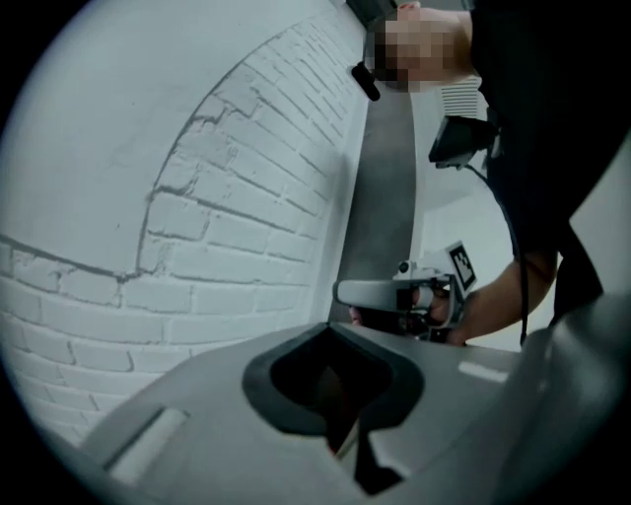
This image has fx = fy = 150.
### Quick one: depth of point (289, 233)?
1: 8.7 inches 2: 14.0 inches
2: 14.0 inches

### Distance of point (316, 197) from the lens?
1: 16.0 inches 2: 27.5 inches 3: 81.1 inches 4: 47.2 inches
1: 16.0 inches

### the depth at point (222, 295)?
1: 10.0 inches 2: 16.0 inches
1: 10.0 inches

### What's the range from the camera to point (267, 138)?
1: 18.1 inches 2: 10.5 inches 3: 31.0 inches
2: 10.5 inches

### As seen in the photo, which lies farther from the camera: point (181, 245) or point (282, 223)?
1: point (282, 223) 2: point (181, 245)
1: point (282, 223)

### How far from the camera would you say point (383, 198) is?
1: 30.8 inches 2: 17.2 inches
2: 17.2 inches

